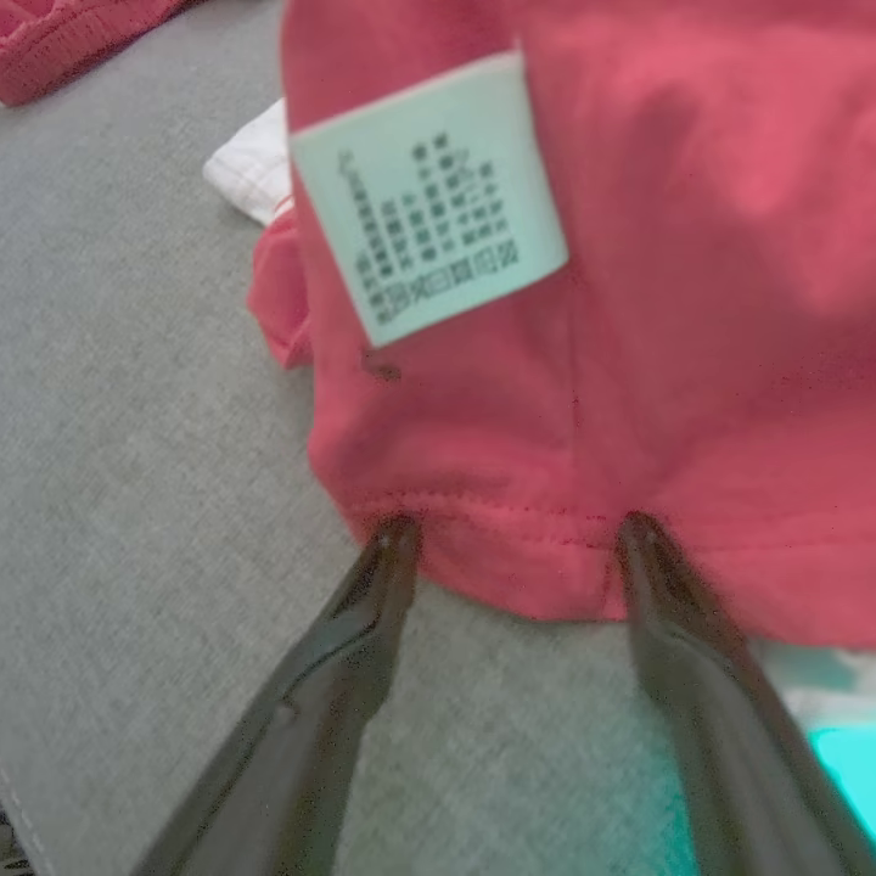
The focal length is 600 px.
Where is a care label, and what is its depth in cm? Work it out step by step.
Location: (431, 195)
Endpoints: (328, 245), (541, 158)
Apparent size = √((541 − 328)² + (245 − 158)²) = 230 px
Physical size ≈ 2.9 cm
Depth = focal length × physical size / apparent size = 600 × 2.9 / 230 = 7.6 cm
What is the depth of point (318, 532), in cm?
12.3
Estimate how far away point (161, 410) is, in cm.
15.4
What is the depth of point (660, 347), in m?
0.08
